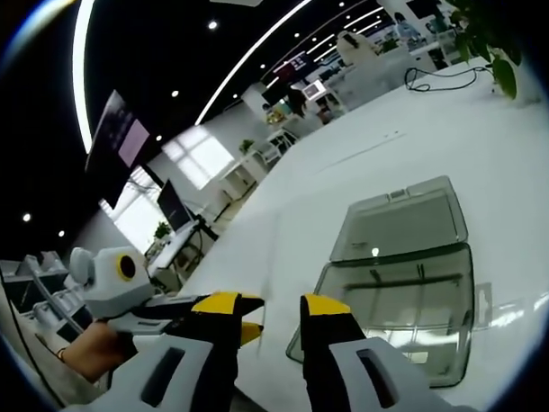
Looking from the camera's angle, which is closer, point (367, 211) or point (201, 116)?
point (367, 211)

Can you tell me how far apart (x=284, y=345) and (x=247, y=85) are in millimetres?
6188

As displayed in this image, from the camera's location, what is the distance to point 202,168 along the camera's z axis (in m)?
4.861

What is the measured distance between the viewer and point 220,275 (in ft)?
1.609

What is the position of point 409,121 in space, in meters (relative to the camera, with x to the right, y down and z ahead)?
(0.372, -0.233, 0.386)

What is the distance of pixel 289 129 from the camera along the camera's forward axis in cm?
209.2

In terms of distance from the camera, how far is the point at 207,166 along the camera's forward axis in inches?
195.21

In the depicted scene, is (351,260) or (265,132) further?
(265,132)

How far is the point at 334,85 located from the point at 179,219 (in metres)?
1.641

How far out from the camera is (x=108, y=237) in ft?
10.232

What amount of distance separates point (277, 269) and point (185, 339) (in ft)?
0.975

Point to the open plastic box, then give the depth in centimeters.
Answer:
(391, 301), 15.2 centimeters

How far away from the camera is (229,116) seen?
536.5cm

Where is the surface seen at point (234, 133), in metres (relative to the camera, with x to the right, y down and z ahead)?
(-1.205, -2.201, 5.387)

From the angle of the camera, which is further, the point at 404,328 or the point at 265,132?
the point at 265,132

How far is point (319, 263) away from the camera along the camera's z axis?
28.3cm

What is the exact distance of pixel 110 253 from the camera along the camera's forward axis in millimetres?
125

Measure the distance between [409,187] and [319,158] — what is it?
47.8 cm
